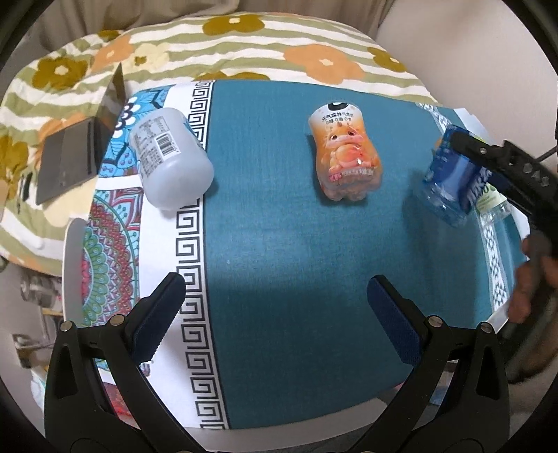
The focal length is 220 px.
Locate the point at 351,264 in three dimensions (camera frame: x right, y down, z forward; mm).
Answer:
(66, 46, 183)

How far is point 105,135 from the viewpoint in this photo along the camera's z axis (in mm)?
424

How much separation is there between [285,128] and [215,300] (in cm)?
18.8

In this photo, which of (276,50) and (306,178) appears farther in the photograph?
(276,50)

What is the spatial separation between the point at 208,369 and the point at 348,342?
0.122 m

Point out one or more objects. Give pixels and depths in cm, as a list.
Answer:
- orange bottle (345, 157): 15.8 cm
- white bottle (171, 159): 13.1 cm
- cup (450, 181): 14.0 cm

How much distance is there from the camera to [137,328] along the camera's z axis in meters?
0.059

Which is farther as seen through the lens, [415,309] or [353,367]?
[353,367]

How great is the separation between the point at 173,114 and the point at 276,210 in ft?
0.406

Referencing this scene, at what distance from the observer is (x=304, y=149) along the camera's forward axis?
0.220 m

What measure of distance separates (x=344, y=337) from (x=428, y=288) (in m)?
0.113

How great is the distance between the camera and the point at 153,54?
53.4 centimetres

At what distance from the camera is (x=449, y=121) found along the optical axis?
0.315 m

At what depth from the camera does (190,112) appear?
21.9 cm

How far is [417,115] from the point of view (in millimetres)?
289

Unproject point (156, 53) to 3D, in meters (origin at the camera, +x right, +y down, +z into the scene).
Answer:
(-0.454, -0.598, 0.537)

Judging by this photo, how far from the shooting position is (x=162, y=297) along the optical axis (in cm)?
8.1

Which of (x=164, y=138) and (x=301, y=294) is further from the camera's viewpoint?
(x=301, y=294)
